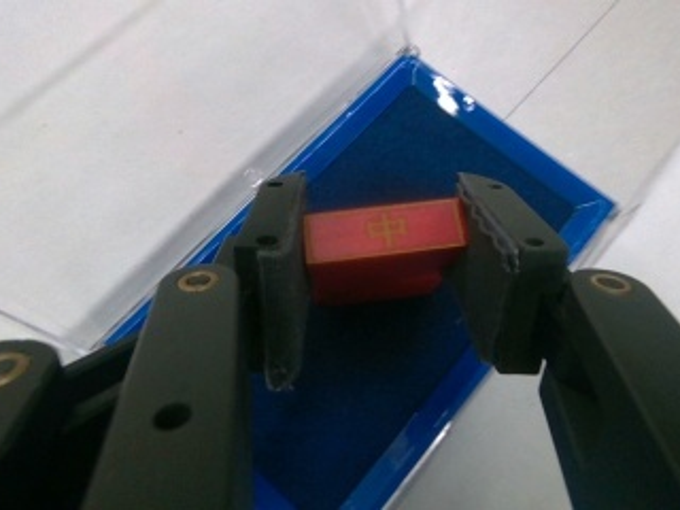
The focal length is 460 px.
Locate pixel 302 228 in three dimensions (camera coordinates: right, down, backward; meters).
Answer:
(-0.008, -0.006, -0.099)

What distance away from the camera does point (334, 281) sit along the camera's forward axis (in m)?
0.106

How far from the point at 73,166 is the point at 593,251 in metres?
0.177

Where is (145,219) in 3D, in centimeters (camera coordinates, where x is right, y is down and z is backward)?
(-6.4, -1.2, -15.2)

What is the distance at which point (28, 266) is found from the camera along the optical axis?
0.485ft

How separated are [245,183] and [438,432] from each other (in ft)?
0.322

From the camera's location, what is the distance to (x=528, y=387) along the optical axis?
13.5cm

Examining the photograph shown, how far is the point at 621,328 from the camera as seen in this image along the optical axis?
0.217 ft

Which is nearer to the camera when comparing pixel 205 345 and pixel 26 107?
pixel 205 345

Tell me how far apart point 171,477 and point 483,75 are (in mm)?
166

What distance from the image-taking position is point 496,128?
5.70 inches

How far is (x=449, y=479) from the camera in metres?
0.128

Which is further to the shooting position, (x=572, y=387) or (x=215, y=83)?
(x=215, y=83)

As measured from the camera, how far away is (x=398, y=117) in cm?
14.7

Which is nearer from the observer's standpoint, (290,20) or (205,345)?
(205,345)

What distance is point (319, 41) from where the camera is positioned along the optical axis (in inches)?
6.81

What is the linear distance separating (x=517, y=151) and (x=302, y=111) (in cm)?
7.4

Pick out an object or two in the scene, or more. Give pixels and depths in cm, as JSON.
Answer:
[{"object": "white table", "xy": [659, 71], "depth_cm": 16.9}, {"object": "small red block", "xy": [383, 249], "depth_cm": 9.9}, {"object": "shallow blue tray", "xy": [379, 383], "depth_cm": 12.3}]
